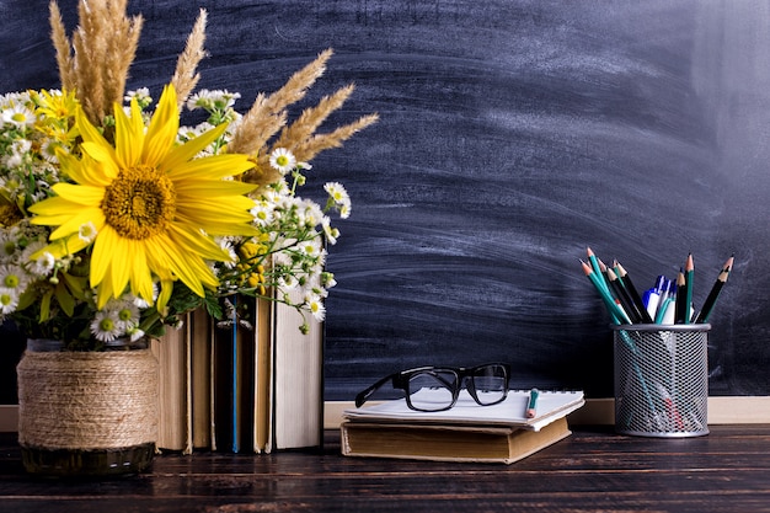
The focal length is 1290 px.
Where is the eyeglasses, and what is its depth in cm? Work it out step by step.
Location: (447, 385)
Edge pixels: (356, 396), (508, 381)
Size in the image = sqrt((508 - 356)^2 + (396 - 381)^2) = 153 px
True size ≈ 13.1 cm
Distance from the camera = focal length * true size / size in the image = 1290 * 13.1 / 153 = 110.5 cm
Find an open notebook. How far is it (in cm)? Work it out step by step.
Location: (475, 411)
Edge pixels: (345, 416), (583, 401)
Size in the image = sqrt((583 - 345)^2 + (416 - 401)^2) = 238 px
True size ≈ 19.1 cm
Distance from the camera = focal length * true size / size in the image = 1290 * 19.1 / 238 = 103.5 cm
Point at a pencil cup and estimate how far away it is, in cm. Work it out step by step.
Location: (661, 380)
Edge pixels: (659, 325), (663, 437)
Size in the image = sqrt((663 - 659)^2 + (437 - 325)^2) = 112 px
True size ≈ 9.8 cm
Distance from the camera = focal length * true size / size in the image = 1290 * 9.8 / 112 = 112.9 cm
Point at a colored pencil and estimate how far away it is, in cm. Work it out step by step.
Location: (715, 292)
Edge pixels: (699, 322), (732, 256)
Size in the image = sqrt((732 - 699)^2 + (322 - 256)^2) = 74 px
True size ≈ 6.7 cm
Distance from the camera = focal length * true size / size in the image = 1290 * 6.7 / 74 = 116.8 cm
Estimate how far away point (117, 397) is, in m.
0.941
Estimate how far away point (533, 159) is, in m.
1.245
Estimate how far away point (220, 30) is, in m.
1.237
